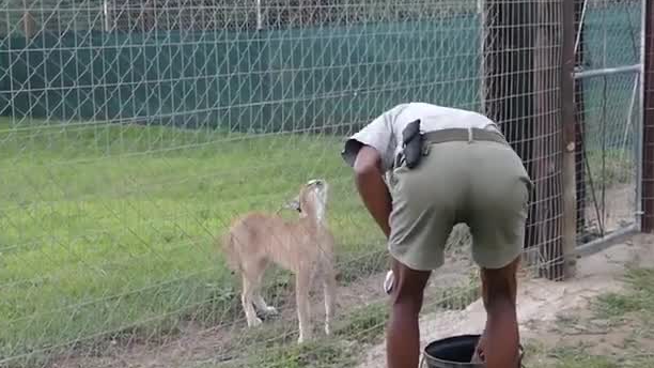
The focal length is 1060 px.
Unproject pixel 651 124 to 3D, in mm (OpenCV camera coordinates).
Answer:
(2073, -379, 7109)

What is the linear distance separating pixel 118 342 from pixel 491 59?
251 centimetres

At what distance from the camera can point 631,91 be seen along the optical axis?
7.04m

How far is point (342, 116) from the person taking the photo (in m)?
4.67

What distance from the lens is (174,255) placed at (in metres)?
4.81

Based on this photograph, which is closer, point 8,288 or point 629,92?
point 8,288

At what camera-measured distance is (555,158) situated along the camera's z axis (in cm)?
609

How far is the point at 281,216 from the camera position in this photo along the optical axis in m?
5.24

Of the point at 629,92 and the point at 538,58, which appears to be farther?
the point at 629,92

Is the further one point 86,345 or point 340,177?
point 340,177

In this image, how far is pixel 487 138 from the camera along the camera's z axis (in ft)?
11.3

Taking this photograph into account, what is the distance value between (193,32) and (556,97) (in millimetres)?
2797

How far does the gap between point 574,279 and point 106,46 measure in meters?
3.61

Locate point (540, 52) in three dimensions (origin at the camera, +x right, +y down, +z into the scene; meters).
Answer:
(1.15, -0.71, 5.93)

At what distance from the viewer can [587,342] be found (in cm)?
514

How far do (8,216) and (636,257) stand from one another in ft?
14.0

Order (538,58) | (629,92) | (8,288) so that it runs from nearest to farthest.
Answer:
(8,288) < (538,58) < (629,92)

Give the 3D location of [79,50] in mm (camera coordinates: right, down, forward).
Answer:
(-805, -435, 3408)

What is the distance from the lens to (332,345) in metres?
4.96

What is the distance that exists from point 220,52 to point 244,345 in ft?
5.07

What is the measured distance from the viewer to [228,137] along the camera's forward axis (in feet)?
13.3

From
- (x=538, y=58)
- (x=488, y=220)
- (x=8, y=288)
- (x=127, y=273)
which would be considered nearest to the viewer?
(x=488, y=220)

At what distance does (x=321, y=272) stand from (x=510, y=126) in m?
1.46
